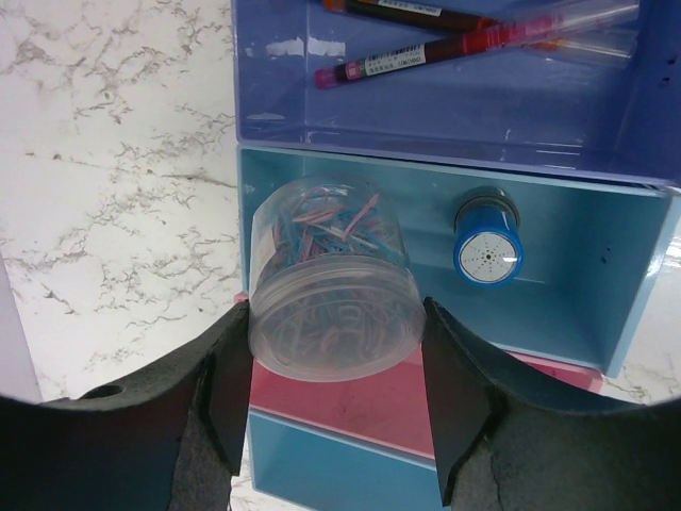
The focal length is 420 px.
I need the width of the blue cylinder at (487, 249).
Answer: 1.0 in
